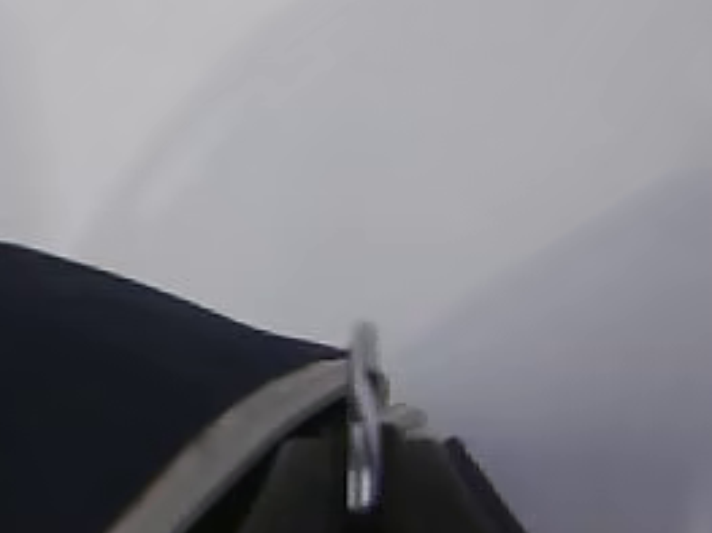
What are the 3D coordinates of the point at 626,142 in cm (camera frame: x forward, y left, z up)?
(38.4, -7.9, 3.6)

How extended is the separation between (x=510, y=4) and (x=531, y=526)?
16.3cm

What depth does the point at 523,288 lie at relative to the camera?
0.376 metres

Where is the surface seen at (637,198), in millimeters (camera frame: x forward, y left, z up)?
(376, -80, 19)

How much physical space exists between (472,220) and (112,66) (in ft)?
0.471

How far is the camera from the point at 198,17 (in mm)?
449

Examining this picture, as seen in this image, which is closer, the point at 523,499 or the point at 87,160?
the point at 523,499

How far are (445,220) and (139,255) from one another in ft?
0.324

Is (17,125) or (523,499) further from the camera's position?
(17,125)

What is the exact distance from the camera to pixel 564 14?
1.332 feet

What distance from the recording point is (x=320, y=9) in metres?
0.435

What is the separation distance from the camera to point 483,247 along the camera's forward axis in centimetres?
38.5

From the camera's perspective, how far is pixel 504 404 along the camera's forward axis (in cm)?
36.5

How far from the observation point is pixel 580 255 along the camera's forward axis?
0.375 metres

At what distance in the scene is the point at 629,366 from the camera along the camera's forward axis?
1.175 ft

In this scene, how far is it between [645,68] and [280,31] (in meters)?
0.121

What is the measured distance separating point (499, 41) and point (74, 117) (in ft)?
0.479

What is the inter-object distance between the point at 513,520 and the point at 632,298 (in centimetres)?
6.9

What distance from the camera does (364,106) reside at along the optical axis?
415 mm

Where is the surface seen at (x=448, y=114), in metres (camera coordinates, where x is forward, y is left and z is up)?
(0.406, -0.028, 0.047)
